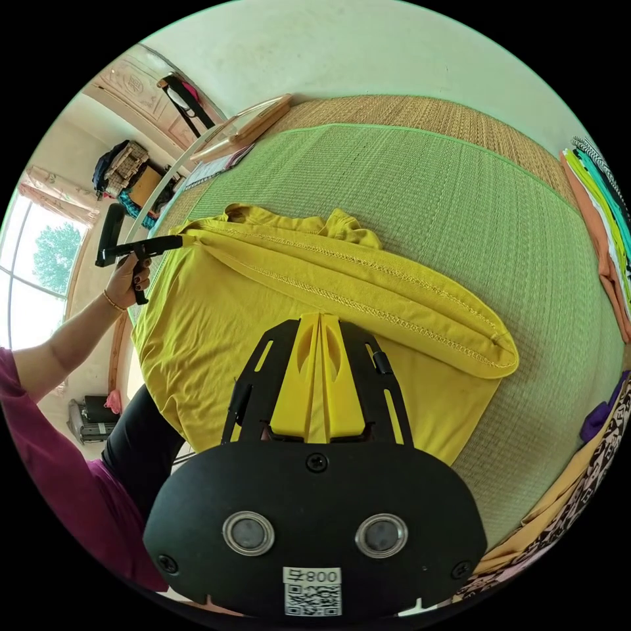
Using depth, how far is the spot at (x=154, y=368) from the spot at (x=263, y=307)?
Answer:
roughly 10.0 in
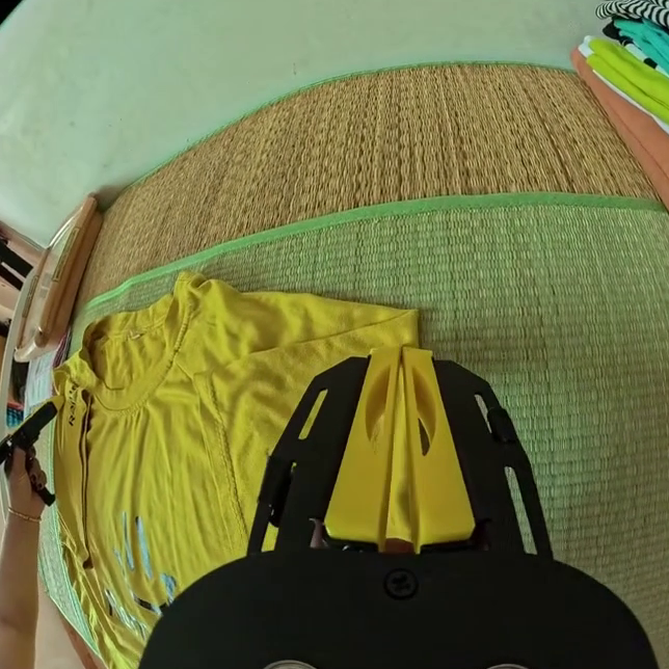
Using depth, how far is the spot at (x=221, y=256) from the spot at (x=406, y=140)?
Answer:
roughly 8.5 in
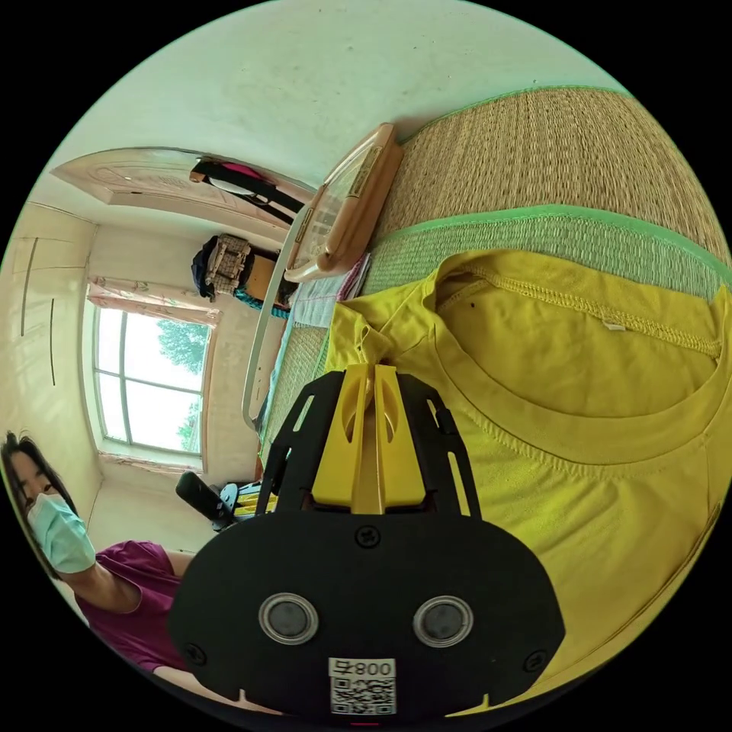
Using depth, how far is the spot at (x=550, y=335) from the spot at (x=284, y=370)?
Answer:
roughly 25.9 in
